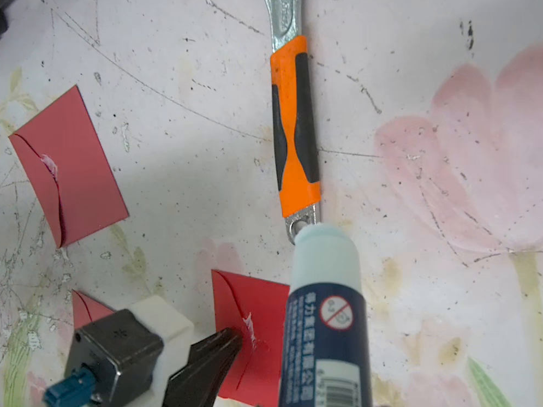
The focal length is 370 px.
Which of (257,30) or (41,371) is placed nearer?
(257,30)

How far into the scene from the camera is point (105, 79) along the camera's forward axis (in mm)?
317

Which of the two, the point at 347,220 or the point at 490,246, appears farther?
the point at 347,220

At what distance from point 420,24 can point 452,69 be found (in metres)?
0.028

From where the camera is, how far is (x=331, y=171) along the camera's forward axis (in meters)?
0.233

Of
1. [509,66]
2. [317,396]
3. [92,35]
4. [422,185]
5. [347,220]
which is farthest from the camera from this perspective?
[92,35]

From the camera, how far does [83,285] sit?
0.390 meters

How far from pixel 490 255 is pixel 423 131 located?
7.6 cm

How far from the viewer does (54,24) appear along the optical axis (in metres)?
0.333

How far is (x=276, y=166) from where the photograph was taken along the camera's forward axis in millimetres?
240

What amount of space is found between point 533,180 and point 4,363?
611mm

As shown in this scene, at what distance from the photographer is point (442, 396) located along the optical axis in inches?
8.76

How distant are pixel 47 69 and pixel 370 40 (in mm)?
284

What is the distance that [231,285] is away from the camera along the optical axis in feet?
0.963

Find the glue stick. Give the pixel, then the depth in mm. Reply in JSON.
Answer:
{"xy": [322, 334], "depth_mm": 91}

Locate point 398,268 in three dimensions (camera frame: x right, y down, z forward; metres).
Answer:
(0.082, 0.039, 0.222)

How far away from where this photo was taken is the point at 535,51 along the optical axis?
0.548 feet

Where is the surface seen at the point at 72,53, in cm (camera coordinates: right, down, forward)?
(-15.8, -11.3, 33.0)
